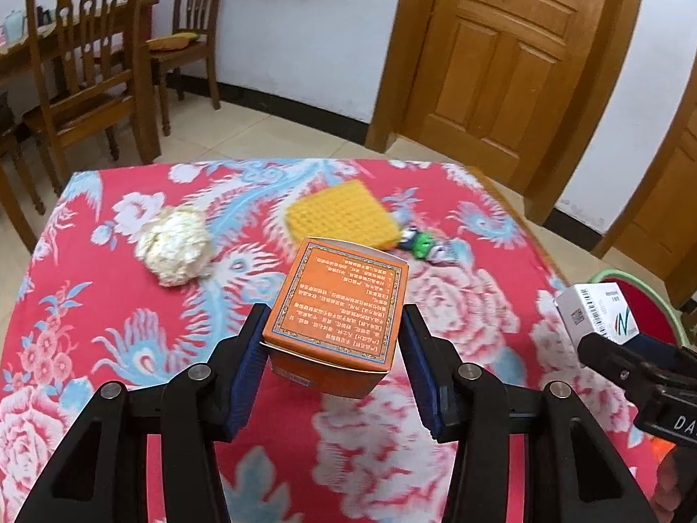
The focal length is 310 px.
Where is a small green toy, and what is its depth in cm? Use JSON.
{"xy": [421, 244], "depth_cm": 27.6}
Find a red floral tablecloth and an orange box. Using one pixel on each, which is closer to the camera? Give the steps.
Red floral tablecloth: pixel (141, 340), depth ≈ 18.0 cm
Orange box: pixel (340, 310), depth ≈ 10.5 cm
Depths: 10.5 < 18.0
Closer: orange box
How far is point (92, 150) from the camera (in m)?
1.241
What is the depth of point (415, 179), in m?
0.383
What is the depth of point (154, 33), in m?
1.529
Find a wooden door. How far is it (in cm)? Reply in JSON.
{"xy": [512, 35], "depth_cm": 108.6}
